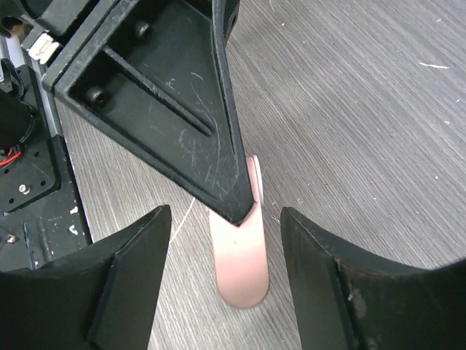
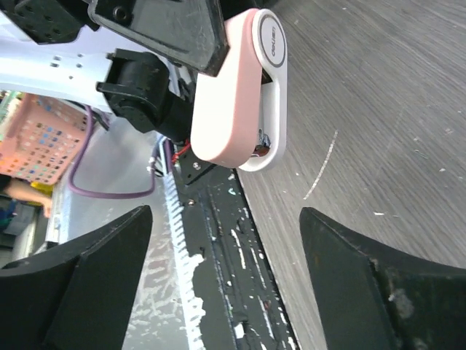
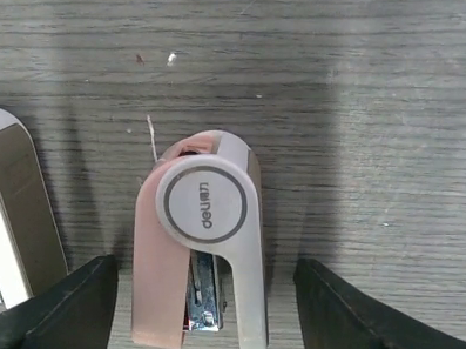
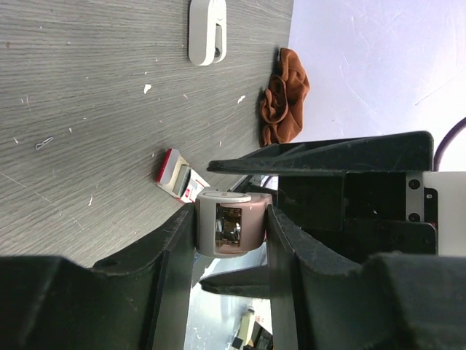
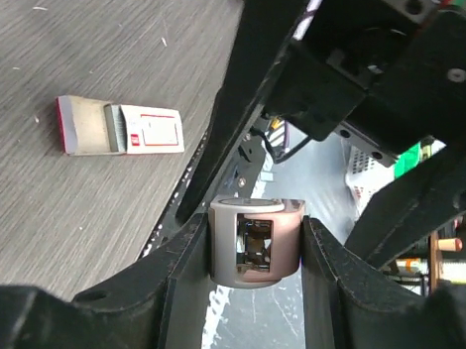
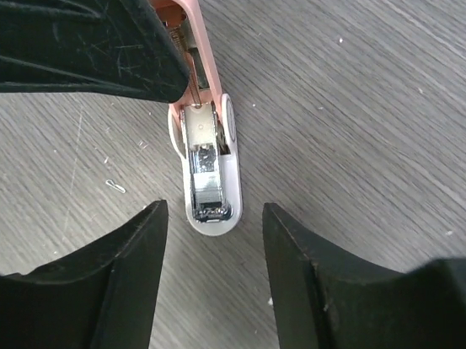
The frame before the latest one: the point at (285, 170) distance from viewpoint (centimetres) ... 58
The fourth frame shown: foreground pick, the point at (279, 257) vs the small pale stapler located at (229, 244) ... point at (279, 257)
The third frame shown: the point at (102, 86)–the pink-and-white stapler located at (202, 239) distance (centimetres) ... 5
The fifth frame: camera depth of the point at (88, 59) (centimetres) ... 30
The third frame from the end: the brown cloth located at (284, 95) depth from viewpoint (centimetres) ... 57
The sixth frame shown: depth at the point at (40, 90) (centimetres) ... 9
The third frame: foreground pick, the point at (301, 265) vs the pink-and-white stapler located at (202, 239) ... pink-and-white stapler located at (202, 239)
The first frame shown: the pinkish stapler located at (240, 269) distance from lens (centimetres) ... 12
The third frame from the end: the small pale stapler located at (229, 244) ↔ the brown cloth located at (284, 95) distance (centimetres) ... 50
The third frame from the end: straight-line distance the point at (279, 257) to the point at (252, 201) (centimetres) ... 4
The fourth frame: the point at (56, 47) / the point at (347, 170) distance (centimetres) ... 18
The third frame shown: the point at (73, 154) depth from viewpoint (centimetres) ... 14
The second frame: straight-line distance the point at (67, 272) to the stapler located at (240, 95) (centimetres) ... 8
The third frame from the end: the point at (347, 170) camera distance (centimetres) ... 16
